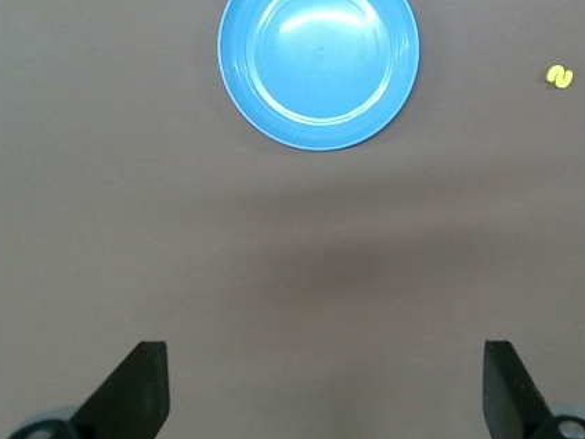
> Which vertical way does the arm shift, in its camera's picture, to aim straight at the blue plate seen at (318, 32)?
up
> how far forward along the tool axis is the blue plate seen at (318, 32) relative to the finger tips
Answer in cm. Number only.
39.2
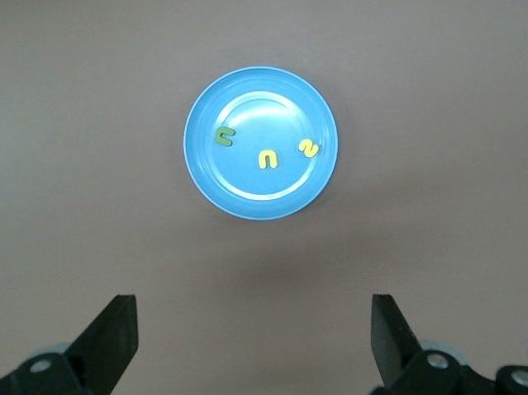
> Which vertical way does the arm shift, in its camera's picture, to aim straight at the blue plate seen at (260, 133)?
up
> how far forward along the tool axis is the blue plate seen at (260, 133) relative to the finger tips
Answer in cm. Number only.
37.1
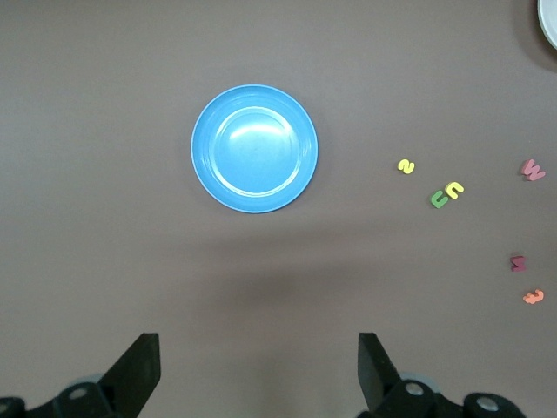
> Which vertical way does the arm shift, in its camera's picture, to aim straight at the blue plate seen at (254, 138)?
up
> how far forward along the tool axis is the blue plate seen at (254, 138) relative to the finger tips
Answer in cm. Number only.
39.1
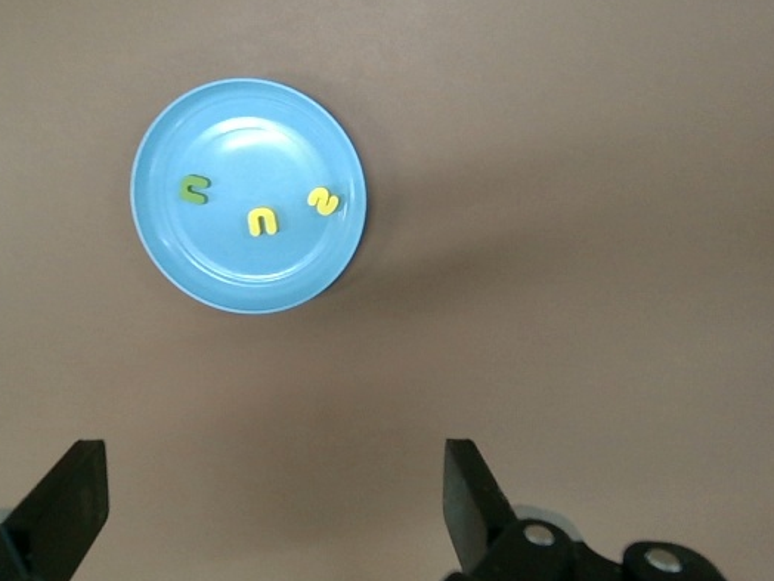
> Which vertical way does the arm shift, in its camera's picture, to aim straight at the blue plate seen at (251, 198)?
up
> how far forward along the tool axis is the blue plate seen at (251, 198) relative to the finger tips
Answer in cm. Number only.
33.6
